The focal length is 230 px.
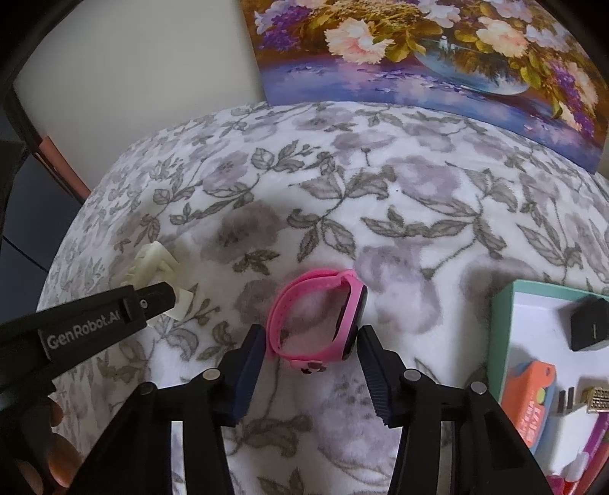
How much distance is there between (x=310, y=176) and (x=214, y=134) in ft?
0.710

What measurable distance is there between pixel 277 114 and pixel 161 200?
200 mm

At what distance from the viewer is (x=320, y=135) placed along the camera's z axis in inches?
9.20

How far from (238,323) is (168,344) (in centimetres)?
6.7

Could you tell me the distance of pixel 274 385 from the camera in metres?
0.129

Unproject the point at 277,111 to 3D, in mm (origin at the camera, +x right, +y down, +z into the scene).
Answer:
(-46, -234, 290)

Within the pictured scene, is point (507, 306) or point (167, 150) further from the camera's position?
point (167, 150)

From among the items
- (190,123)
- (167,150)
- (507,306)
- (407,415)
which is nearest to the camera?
(407,415)

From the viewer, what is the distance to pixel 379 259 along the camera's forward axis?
15.1 cm

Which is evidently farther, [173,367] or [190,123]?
[190,123]

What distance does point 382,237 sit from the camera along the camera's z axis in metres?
0.159

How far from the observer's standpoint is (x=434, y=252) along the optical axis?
145mm

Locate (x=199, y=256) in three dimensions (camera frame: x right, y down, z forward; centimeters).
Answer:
(-9.4, -1.0, 18.7)

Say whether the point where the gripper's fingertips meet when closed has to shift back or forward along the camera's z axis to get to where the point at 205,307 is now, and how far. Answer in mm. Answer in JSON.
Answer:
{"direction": "forward", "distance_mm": 35}

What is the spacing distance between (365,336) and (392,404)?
44mm

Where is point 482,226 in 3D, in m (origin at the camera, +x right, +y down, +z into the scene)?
(0.137, -0.033, 0.145)

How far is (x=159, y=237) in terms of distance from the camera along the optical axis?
0.215 metres

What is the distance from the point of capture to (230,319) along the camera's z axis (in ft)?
0.510

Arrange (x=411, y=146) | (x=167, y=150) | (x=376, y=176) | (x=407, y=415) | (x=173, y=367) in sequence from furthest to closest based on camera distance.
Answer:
(x=167, y=150), (x=411, y=146), (x=376, y=176), (x=173, y=367), (x=407, y=415)

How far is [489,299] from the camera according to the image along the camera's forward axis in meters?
0.121

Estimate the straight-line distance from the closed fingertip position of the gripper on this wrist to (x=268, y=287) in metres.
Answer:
0.049

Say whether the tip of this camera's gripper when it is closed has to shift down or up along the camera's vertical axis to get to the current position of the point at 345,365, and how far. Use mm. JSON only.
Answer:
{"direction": "down", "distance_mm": 20}

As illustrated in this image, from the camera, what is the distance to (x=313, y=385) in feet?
0.410

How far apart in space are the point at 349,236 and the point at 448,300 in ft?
0.268

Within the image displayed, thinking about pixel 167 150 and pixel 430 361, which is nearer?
pixel 430 361

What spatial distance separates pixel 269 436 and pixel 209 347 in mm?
74

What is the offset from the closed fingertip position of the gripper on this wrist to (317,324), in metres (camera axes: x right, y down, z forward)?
(0.004, -0.002, 0.013)
